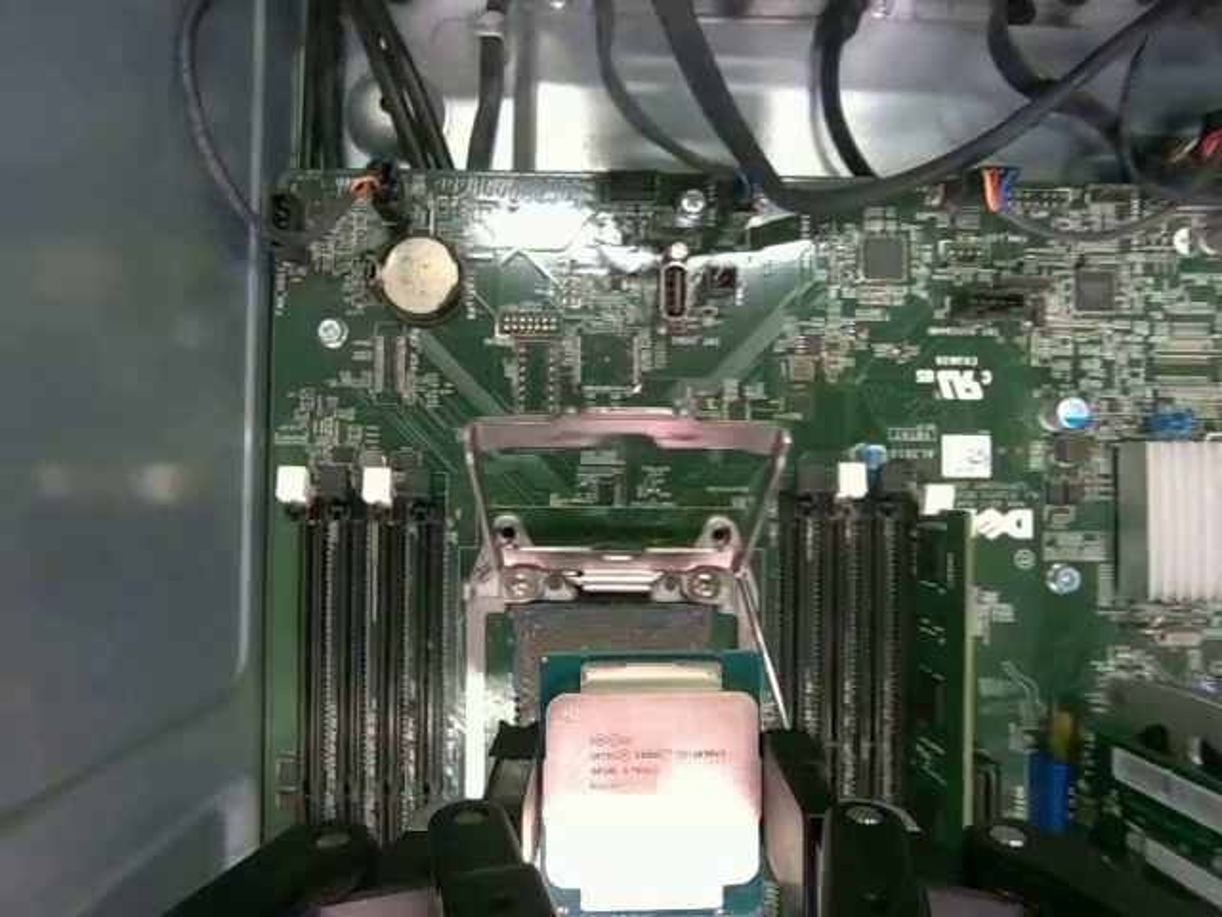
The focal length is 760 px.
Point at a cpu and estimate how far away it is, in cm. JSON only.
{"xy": [653, 812], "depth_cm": 14.4}
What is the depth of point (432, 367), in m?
0.200
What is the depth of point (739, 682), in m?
0.150
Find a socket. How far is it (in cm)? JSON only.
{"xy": [575, 619], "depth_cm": 19.4}
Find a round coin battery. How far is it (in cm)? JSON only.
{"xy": [422, 277], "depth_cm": 19.4}
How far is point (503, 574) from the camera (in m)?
0.194
